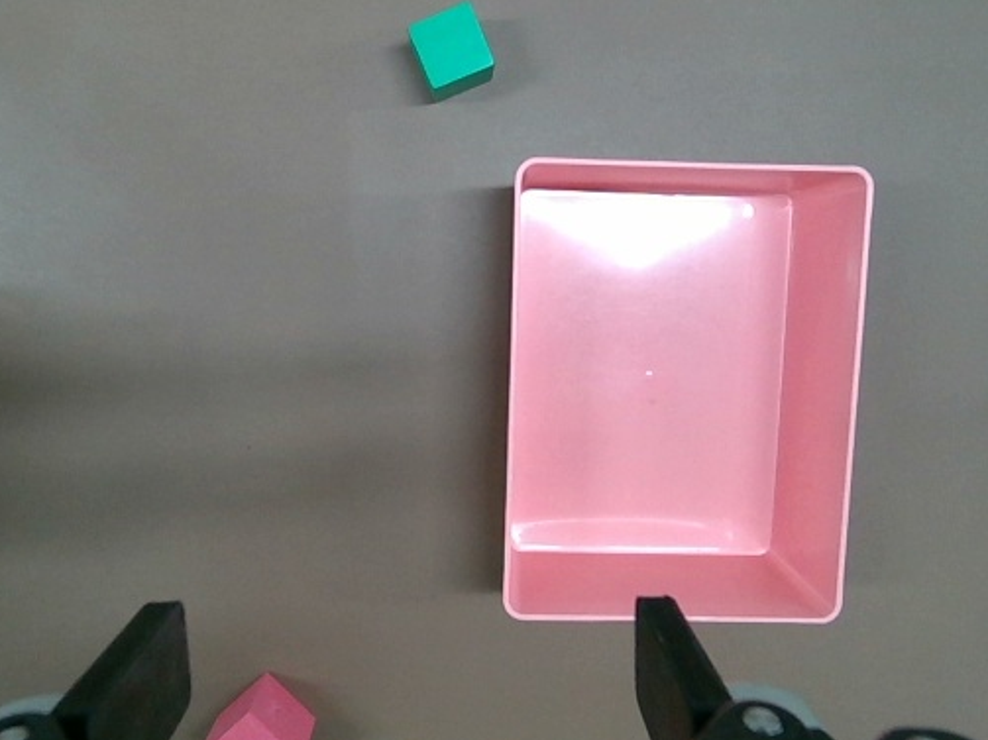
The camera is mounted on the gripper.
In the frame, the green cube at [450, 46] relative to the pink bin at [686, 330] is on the left.
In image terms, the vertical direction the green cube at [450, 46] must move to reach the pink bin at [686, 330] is down.
